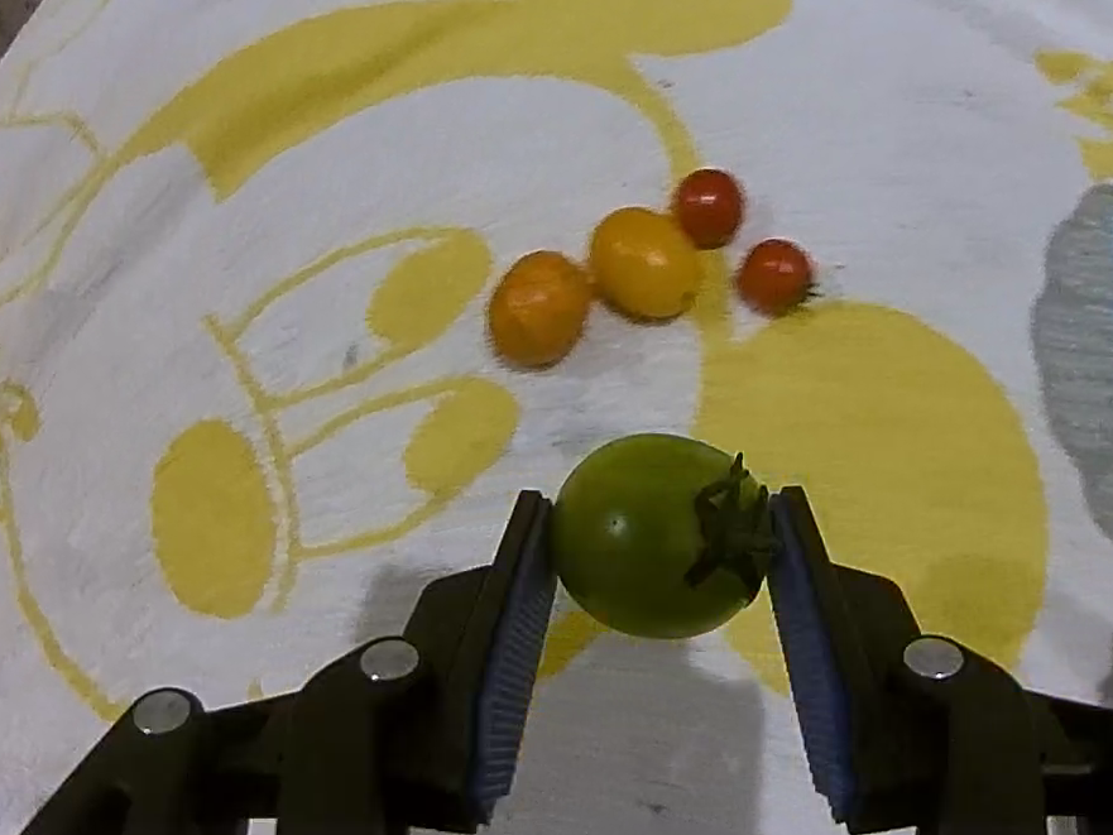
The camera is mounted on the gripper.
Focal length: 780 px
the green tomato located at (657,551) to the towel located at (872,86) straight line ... 29.3 centimetres
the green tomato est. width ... 3.2 centimetres
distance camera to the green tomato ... 10.5 centimetres
